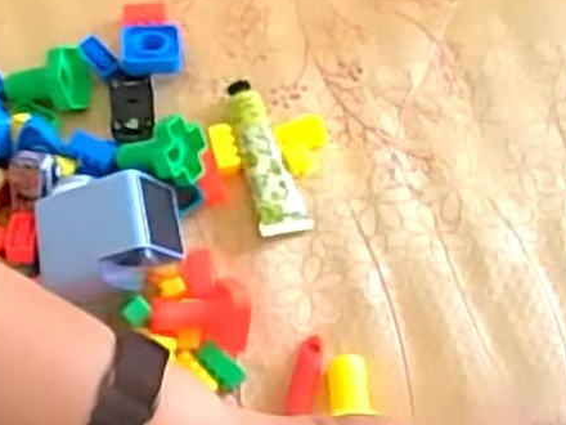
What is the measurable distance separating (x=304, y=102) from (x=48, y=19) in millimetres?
207

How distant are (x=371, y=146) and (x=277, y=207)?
85 mm

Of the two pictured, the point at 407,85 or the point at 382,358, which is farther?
the point at 407,85

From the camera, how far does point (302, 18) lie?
2.254 ft

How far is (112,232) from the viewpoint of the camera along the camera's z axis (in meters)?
0.545

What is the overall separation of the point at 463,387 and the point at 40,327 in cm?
30.2

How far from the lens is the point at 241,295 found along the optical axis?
566 mm

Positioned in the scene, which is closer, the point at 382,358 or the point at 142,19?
the point at 382,358

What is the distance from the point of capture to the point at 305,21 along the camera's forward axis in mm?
686

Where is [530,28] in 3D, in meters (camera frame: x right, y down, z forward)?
(0.181, -0.134, 0.688)

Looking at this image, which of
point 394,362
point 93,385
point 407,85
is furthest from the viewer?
point 407,85

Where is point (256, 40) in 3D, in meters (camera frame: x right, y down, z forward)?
(-0.020, -0.127, 0.681)

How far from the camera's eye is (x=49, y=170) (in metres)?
0.588

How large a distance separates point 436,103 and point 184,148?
189 millimetres

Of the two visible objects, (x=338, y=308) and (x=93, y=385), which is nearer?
(x=93, y=385)

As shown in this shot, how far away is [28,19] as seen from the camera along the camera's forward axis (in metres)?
0.691

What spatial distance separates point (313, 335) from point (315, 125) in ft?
0.470

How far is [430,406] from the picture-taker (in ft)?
1.893

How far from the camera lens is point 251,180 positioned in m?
0.615

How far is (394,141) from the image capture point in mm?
650

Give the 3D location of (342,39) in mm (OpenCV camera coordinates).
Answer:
(44, -127, 680)

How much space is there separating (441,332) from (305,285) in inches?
3.64

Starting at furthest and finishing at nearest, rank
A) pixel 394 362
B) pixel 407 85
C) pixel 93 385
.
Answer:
pixel 407 85 > pixel 394 362 > pixel 93 385
